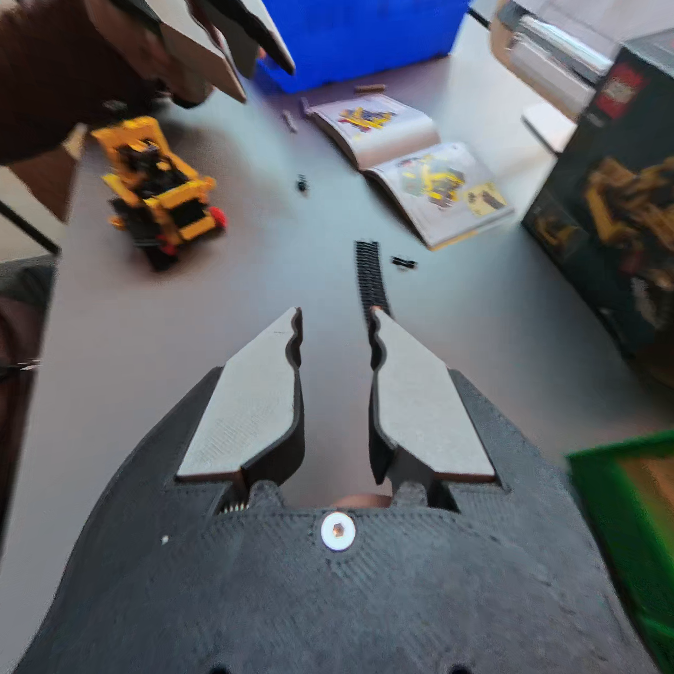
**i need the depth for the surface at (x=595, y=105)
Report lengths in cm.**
17.3 centimeters

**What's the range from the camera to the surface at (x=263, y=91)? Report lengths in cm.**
35.4 centimeters

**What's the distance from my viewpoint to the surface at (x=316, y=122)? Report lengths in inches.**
12.7 inches

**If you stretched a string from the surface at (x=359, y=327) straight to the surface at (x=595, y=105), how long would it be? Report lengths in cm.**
19.8 centimeters

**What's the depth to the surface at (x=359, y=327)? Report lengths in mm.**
207 millimeters

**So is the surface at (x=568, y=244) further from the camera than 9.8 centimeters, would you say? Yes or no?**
yes

